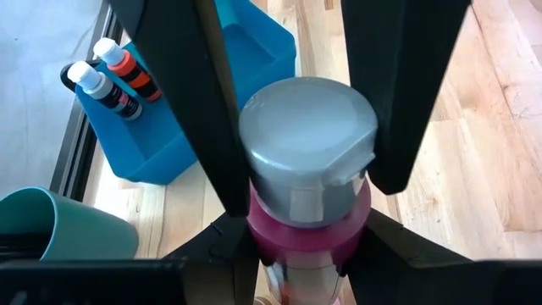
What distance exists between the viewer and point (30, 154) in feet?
5.286

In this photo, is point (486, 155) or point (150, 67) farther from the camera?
point (486, 155)

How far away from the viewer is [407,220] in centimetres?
27.6

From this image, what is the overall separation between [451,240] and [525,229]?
2.51 inches

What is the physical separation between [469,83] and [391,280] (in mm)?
339

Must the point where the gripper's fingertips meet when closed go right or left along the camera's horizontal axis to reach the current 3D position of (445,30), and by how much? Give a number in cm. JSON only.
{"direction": "right", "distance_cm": 1.7}

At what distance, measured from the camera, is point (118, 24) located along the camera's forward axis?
489mm

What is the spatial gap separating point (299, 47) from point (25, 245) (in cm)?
38.5

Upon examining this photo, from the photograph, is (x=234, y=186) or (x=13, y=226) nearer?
(x=234, y=186)

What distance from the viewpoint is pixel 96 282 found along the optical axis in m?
0.036

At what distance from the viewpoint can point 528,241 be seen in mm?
247

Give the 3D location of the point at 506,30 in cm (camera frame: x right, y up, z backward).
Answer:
(28.0, 15.0, -32.7)

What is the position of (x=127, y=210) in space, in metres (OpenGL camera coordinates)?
(-0.190, -0.072, -0.354)

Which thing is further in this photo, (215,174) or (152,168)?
(152,168)

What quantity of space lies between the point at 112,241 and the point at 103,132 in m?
0.140

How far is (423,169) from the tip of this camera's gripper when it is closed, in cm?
23.6

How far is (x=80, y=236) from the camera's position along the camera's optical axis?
0.803 feet

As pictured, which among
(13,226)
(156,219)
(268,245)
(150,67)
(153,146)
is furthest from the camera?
(153,146)

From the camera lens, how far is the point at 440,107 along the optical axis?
1.023ft

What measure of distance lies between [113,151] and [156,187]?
68 mm

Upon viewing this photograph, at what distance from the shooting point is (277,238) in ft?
0.206

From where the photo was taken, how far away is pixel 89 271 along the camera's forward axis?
3.5cm

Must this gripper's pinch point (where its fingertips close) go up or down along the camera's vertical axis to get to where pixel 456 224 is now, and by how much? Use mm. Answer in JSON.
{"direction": "down", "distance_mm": 48}

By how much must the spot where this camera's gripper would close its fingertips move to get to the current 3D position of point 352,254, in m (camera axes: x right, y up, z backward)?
(0.013, -0.010, 0.030)

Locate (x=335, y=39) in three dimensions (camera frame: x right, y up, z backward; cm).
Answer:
(8.7, 16.1, -38.0)

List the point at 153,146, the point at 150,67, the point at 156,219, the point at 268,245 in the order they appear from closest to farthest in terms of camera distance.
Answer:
1. the point at 150,67
2. the point at 268,245
3. the point at 156,219
4. the point at 153,146
